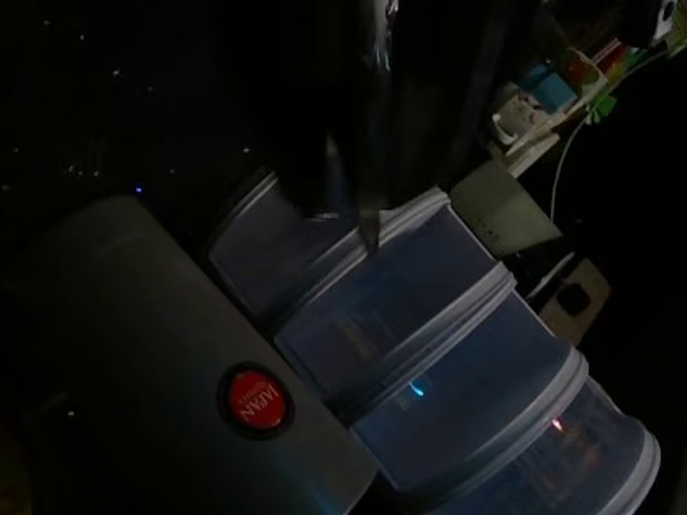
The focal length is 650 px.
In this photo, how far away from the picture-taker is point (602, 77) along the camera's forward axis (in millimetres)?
961

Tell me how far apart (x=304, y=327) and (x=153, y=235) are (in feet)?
0.651

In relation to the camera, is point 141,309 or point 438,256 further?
point 438,256

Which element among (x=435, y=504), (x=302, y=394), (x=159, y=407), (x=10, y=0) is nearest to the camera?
(x=10, y=0)

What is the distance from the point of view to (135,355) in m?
0.363

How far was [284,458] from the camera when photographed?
365 mm

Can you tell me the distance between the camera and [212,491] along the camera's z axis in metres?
0.348

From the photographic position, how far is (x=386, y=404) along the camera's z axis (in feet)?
1.827

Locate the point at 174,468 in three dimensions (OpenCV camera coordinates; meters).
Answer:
(-0.095, 0.119, 0.354)

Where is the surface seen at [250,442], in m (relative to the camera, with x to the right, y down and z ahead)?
(-0.053, 0.104, 0.358)

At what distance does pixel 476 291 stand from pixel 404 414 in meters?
0.120

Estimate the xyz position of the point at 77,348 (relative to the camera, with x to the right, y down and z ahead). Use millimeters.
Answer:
(-155, 53, 367)

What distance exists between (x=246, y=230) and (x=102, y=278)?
0.690 ft

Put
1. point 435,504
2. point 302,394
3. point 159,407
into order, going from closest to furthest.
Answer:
point 159,407 → point 302,394 → point 435,504

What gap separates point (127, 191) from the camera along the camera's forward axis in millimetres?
416

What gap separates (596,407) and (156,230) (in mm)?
401

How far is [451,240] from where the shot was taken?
1.958 feet

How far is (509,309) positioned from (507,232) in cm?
27.0

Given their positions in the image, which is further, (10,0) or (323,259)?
(323,259)

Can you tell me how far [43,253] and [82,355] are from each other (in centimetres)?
6.4

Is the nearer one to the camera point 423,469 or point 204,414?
point 204,414

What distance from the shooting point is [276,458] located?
362mm

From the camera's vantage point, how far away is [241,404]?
1.208 feet
